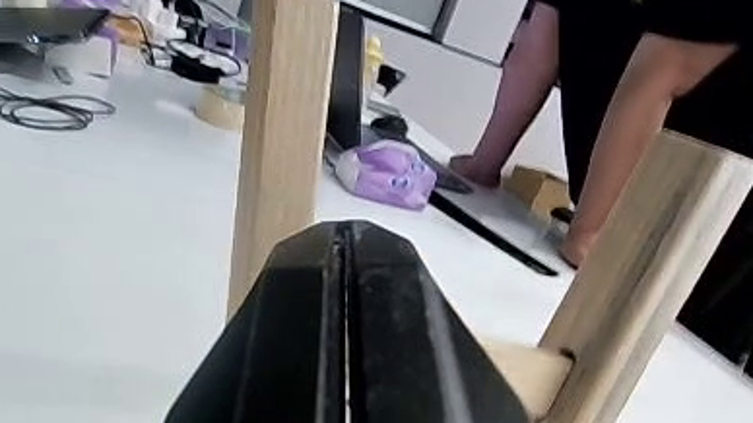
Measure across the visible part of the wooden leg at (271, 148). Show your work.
Actual span ≈ 2.2 cm
Edge pixels: (243, 146), (321, 153)
Span in pixels = √((321 − 243)² + (153 − 146)²) = 78 px
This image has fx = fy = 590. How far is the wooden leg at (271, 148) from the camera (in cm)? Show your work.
Depth = focal length × actual span ÷ span in pixels = 590 × 2.2 ÷ 78 = 16.6 cm
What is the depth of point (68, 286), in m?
0.395
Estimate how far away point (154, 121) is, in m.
0.814
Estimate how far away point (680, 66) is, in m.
0.845
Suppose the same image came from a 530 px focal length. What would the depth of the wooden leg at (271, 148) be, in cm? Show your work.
Depth = focal length × actual span ÷ span in pixels = 530 × 2.2 ÷ 78 = 14.9 cm
